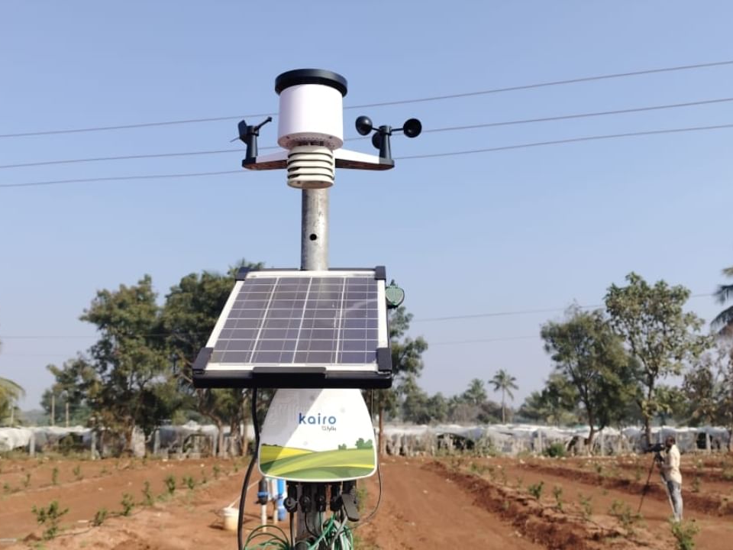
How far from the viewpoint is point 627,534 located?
13353mm

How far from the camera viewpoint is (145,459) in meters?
37.7

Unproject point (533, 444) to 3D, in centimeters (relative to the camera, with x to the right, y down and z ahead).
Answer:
(1249, 1275, 5104)

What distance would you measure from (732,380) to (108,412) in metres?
36.8

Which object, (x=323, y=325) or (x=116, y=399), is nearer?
(x=323, y=325)

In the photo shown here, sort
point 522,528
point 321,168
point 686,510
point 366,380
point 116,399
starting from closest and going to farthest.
point 366,380
point 321,168
point 522,528
point 686,510
point 116,399

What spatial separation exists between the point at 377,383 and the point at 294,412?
1011 millimetres

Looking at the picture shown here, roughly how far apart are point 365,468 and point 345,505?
18.3 inches

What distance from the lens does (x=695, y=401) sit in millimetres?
41196

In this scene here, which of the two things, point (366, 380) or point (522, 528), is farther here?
point (522, 528)

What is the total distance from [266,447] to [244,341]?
926mm

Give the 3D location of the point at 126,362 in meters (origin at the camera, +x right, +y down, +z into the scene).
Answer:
(-14.29, 5.20, 39.58)

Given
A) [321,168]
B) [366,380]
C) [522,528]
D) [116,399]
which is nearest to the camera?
[366,380]

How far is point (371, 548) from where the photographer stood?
12143mm

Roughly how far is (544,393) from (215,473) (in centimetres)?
2632

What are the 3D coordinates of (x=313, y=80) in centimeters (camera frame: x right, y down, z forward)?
(-52, -190, 659)

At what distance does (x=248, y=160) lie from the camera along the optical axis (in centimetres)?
704

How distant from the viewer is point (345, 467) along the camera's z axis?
5599 mm

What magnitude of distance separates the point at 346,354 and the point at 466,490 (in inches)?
852

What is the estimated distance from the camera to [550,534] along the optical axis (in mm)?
14508

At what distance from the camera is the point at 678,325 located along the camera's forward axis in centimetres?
4056

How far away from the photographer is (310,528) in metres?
5.90

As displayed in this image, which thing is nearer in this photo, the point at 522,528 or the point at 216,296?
the point at 522,528
